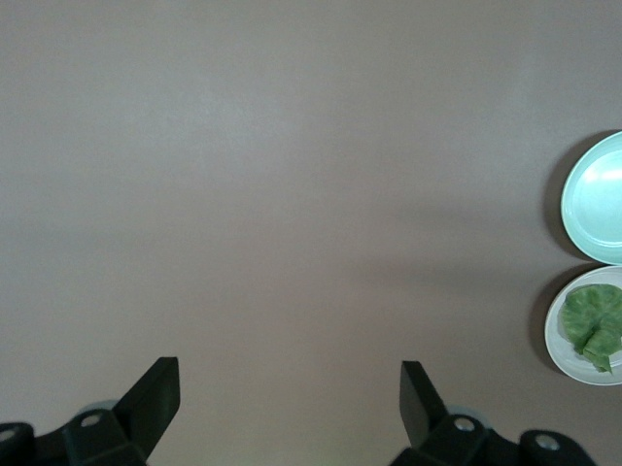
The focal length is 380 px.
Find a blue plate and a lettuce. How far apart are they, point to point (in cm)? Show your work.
Blue plate: at (593, 189), depth: about 54.8 cm
Lettuce: at (593, 306), depth: about 58.0 cm
Difference across the image: about 17.9 cm
Depth difference = 58.0 - 54.8 = 3.2 cm
Total distance = sqrt(difference across the image^2 + depth difference^2) = sqrt(17.9^2 + 3.2^2) = 18.2 cm
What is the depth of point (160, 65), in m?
0.556
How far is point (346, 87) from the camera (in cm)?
55.0
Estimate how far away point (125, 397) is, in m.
0.118
